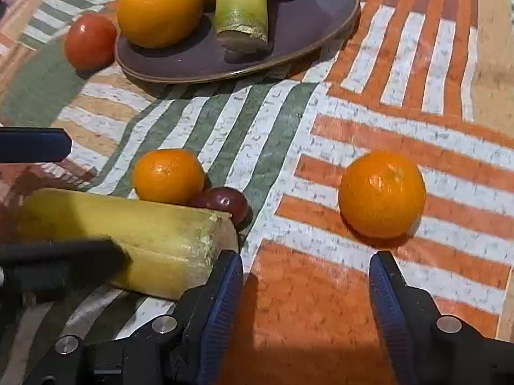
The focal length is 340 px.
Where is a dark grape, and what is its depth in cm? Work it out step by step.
Pixel: (226, 202)
Edges: (202, 191), (251, 217)
Apparent size = sqrt((251 - 202)^2 + (217 - 191)^2) = 55 px
Actual size: about 2.5 cm
Depth = focal length * actual size / apparent size = 340 * 2.5 / 55 = 15.5 cm
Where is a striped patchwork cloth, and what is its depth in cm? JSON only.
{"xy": [423, 90], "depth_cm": 19.5}
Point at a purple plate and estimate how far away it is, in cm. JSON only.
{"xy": [313, 3], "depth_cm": 24.3}
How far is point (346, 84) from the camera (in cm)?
18.9
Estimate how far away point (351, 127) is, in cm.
17.1
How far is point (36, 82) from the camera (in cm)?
22.5
